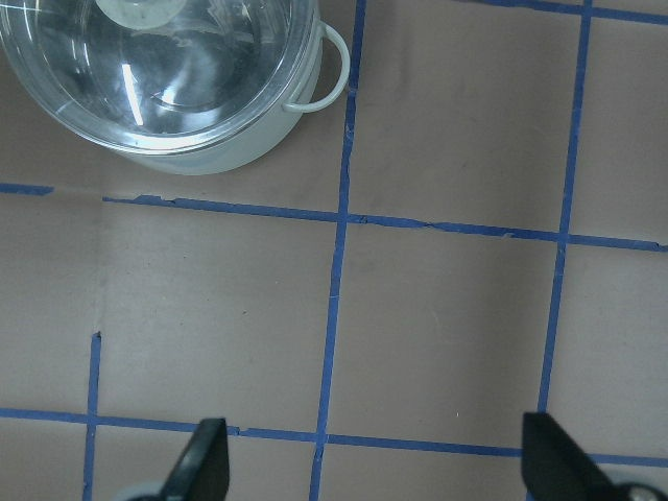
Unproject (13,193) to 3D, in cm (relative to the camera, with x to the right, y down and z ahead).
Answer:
(-33.6, -5.9, 50.2)

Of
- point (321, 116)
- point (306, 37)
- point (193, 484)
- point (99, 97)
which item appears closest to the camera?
point (193, 484)

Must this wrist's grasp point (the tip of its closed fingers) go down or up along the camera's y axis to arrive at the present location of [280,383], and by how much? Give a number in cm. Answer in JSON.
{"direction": "down", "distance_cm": 8.5}

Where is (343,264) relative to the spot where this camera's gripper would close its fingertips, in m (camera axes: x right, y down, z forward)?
(-0.004, -0.043, 0.355)

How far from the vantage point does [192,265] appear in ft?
1.678

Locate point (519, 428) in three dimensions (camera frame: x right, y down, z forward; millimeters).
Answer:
(200, 195, 531)

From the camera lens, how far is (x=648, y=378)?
0.531m

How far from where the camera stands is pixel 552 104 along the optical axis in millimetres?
510

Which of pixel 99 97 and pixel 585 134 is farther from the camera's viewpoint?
pixel 585 134

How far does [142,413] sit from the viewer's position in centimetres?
52.0

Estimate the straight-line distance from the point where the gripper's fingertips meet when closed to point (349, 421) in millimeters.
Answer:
387

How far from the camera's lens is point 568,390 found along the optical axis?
53.0 centimetres

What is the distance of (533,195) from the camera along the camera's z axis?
1.693 ft

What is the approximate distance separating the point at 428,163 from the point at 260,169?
17.6 centimetres

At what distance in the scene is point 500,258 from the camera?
0.519 m

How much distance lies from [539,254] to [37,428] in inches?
22.43

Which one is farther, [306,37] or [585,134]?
[585,134]

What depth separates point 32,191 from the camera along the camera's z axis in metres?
0.503

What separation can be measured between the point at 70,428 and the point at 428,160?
1.566 ft

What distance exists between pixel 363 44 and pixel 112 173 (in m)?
0.293

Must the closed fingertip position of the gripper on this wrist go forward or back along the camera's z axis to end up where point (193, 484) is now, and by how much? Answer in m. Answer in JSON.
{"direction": "back", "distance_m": 0.049}

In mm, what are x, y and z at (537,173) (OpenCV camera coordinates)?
(213, -81, 515)

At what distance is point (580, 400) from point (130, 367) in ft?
1.602

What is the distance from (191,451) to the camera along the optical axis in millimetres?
124

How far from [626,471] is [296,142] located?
512 millimetres

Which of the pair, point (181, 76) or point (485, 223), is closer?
point (181, 76)

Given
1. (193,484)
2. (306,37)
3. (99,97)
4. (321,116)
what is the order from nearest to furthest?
1. (193,484)
2. (306,37)
3. (99,97)
4. (321,116)
